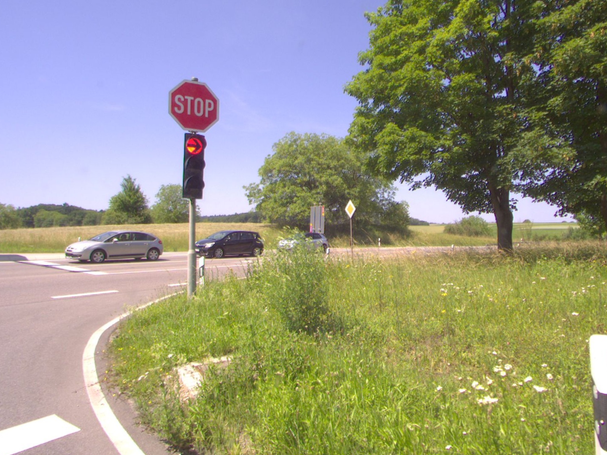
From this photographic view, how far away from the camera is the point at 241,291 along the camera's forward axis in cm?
765

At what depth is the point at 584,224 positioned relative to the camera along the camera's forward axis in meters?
37.5

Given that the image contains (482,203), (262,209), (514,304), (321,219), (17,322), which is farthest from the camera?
(262,209)

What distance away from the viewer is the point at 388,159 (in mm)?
13682

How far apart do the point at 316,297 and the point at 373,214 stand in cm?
5311

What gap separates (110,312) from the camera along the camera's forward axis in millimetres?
8409

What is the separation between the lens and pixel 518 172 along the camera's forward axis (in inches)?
465

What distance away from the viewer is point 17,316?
316 inches

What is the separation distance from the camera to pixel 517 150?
11.4m

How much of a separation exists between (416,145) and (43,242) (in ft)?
97.2

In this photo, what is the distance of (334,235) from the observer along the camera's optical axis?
50.8 meters

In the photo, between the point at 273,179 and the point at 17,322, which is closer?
the point at 17,322

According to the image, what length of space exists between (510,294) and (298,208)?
130 feet

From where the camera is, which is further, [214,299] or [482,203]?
[482,203]

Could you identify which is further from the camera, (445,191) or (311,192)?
(311,192)

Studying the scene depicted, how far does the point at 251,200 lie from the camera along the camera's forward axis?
52443mm

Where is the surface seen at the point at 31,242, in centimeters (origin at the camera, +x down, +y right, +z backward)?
(104, -1921, -3125)

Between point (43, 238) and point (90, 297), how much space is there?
2658cm

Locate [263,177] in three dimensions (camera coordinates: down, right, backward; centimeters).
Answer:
(-653, -544, -5745)

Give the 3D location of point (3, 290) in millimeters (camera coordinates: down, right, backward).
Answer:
(1553, -7684, -11364)

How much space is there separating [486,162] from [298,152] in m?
40.4

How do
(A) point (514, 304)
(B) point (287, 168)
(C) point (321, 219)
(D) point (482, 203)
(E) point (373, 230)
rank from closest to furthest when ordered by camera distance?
(A) point (514, 304) → (D) point (482, 203) → (C) point (321, 219) → (B) point (287, 168) → (E) point (373, 230)

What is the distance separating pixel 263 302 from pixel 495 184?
951cm
